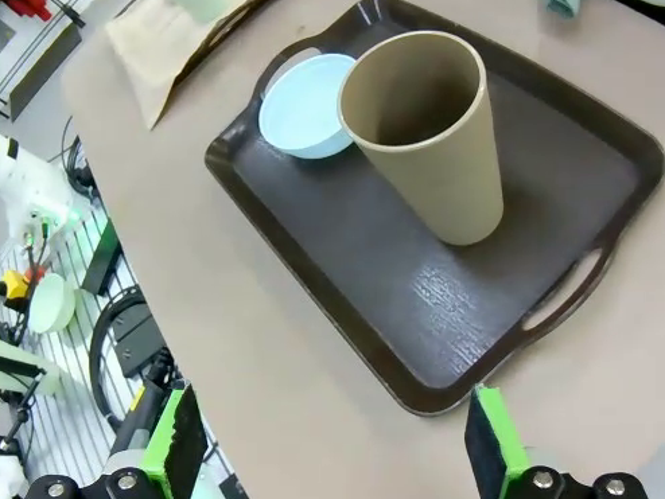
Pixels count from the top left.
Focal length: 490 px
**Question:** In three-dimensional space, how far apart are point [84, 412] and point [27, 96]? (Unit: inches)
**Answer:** In the real scene, point [84, 412] and point [27, 96] are separated by 144.6 inches, point to point.

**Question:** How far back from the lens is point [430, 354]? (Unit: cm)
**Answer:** The z-distance from the camera to point [430, 354] is 36.1 centimetres.

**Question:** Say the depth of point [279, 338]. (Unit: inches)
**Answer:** In camera coordinates, point [279, 338] has a depth of 16.9 inches.

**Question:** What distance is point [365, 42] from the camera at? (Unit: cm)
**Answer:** The distance between the lens and point [365, 42] is 52.0 centimetres.

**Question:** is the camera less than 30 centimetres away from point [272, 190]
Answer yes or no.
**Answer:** no

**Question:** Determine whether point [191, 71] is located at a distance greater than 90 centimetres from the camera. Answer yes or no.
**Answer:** no

